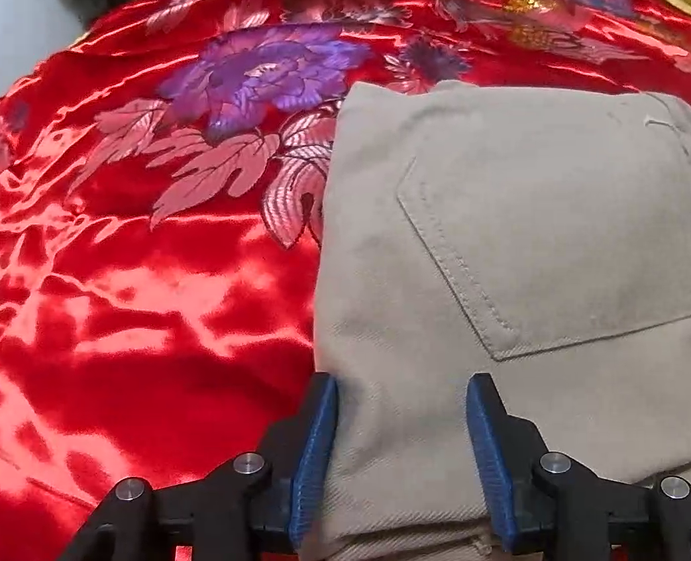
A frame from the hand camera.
Measured in 3D, the distance from the red quilt near (107,306) to the spot at (622,160) is 243 mm.
Taking depth into account, the back pocket near (545,247) and the purple flower near (267,67) are 262 mm apart.
In this image, the depth of the purple flower near (267,67) is roughly 292 mm.
The distance from the camera to the red quilt near (107,306) is 167 mm.
The straight-line distance between the spot at (509,57) and the spot at (578,481) is 351 mm.
